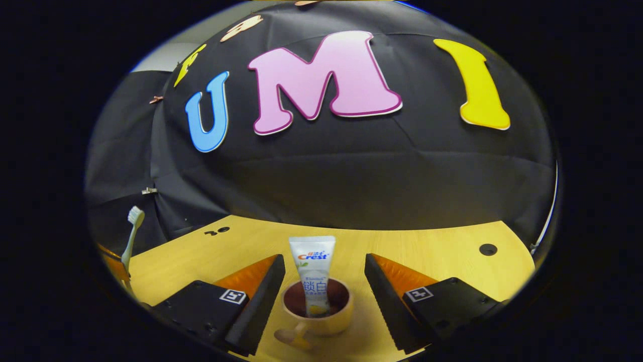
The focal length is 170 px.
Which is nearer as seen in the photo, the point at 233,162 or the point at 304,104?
the point at 304,104

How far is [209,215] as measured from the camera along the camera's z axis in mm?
680

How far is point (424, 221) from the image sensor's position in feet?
1.146

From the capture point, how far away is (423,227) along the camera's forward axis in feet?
1.171

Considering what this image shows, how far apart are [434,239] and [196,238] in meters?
0.773

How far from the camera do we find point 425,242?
0.297 metres

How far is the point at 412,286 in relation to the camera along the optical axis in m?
0.073

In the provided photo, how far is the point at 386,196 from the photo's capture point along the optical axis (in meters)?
0.361

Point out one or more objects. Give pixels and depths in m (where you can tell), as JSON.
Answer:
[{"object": "cup", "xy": [329, 325]}, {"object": "toothpaste", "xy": [312, 274], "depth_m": 0.140}]

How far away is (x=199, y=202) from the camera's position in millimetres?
667

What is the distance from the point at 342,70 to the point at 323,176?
0.952 ft

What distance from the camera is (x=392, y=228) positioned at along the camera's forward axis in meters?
0.395

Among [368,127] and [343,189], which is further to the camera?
[343,189]

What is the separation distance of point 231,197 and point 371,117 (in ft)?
1.957

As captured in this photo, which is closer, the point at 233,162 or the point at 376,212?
the point at 376,212

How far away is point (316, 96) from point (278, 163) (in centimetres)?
21.8

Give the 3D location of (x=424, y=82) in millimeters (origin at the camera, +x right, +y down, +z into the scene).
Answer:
(217, -247, 223)

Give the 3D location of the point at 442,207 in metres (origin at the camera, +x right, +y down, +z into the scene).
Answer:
(0.296, 0.063, 0.315)
